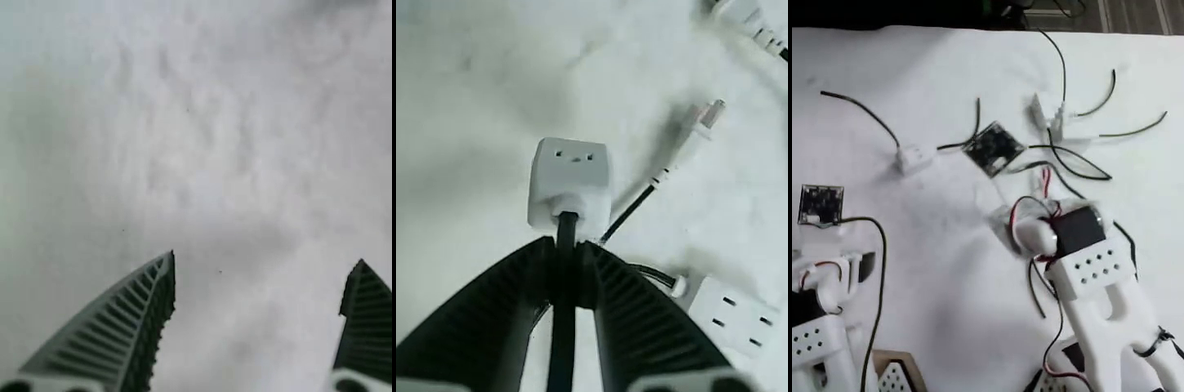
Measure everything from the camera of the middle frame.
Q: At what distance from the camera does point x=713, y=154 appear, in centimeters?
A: 24.1 cm
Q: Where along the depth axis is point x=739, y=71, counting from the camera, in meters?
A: 0.241 m
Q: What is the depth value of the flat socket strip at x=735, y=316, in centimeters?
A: 22.5 cm
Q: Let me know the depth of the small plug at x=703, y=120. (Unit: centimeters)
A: 22.1 cm
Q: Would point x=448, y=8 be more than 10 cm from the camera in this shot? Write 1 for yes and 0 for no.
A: 1
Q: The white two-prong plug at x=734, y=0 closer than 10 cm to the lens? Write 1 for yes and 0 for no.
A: 0
